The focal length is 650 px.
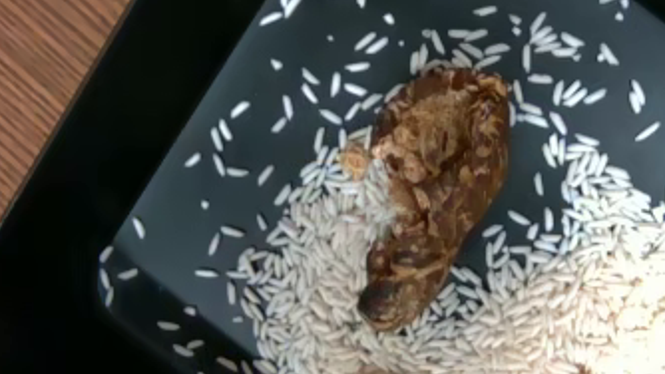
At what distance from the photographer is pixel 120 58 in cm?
15.3

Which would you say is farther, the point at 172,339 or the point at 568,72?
the point at 172,339

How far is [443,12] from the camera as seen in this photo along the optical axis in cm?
16.9

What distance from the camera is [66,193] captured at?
0.564 feet

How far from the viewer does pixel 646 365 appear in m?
0.17

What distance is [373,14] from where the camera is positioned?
0.17m

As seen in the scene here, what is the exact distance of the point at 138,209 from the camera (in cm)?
20.1

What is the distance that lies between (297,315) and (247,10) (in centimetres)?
8.7

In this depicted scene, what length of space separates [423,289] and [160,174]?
0.290 feet

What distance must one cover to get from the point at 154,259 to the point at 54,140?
58mm

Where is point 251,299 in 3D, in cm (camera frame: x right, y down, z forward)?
(-2.3, 3.3, 19.5)

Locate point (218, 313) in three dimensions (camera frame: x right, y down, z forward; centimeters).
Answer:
(-3.4, 3.8, 19.9)

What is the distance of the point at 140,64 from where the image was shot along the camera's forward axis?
0.525ft

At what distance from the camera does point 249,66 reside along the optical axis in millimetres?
185

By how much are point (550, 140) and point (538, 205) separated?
0.059ft

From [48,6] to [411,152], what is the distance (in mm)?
119

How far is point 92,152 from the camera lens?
169 mm

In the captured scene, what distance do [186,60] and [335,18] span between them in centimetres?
4.0

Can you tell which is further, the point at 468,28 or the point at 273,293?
the point at 273,293

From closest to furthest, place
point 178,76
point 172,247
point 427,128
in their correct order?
point 427,128 < point 178,76 < point 172,247

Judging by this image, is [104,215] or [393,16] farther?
[104,215]

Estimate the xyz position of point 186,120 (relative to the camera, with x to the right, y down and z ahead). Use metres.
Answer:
(-0.041, -0.019, 0.191)

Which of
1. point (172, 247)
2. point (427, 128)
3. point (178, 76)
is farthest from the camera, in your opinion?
point (172, 247)
